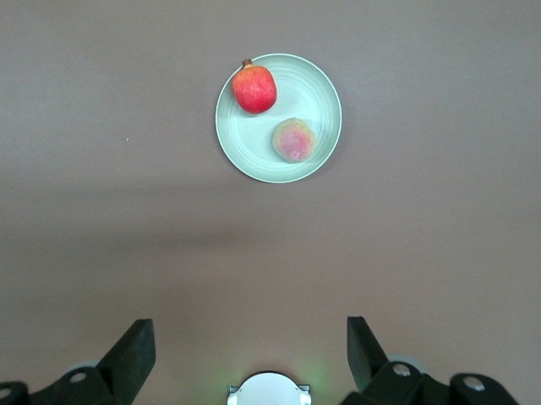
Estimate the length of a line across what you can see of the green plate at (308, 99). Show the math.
Real size ≈ 22.7 cm
Edges: (278, 54), (278, 182)
Size in pixels = 182 − 54 = 128 px
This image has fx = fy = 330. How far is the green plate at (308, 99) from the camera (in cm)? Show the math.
Distance = focal length × real size / size in pixels = 330 × 22.7 / 128 = 58.5 cm
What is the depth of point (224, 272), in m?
0.68
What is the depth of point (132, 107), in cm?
60.2
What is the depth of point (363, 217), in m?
0.65
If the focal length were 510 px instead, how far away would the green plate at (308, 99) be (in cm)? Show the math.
Distance = focal length × real size / size in pixels = 510 × 22.7 / 128 = 90.4 cm
